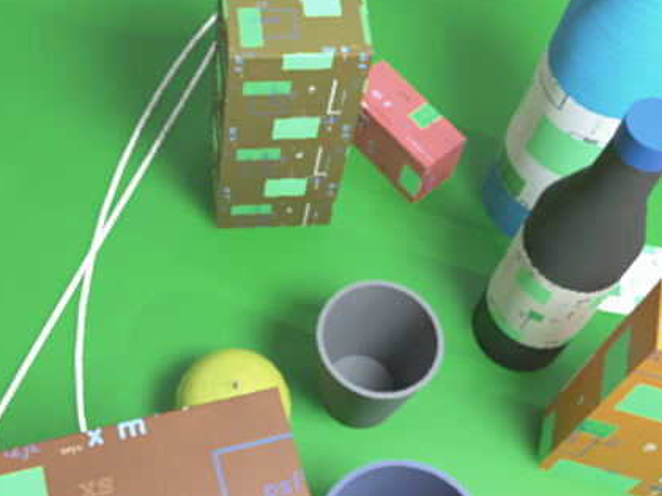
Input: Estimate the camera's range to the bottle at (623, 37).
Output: That's 21.9 inches.
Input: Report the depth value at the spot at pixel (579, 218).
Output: It's about 21.6 inches away.
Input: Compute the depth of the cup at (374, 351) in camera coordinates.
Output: The camera is 26.2 inches from the cup at (374, 351).
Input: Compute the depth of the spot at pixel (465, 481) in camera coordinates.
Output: The spot at pixel (465, 481) sits about 25.6 inches away.
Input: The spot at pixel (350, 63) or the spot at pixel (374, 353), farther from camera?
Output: The more distant is the spot at pixel (374, 353).
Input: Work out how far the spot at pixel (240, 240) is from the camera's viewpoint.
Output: The depth is 27.7 inches.
